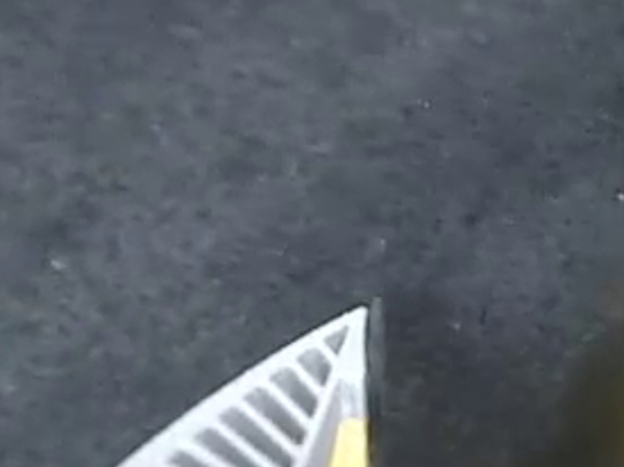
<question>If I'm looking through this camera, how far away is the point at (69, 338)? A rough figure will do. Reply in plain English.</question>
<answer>5 inches.</answer>
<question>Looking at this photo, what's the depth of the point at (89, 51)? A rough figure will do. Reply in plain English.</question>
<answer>5 inches, roughly.</answer>
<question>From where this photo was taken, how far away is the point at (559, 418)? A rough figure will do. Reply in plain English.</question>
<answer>Depth: 5 inches.</answer>
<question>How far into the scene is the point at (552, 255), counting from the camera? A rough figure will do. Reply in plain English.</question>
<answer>That's 5 inches.</answer>
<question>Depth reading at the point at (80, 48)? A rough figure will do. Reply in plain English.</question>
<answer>5 inches, roughly.</answer>
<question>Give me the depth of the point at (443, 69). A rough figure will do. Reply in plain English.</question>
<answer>5 inches from the camera.</answer>
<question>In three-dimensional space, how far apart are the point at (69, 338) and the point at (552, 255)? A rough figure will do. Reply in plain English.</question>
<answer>I get 2 inches.</answer>
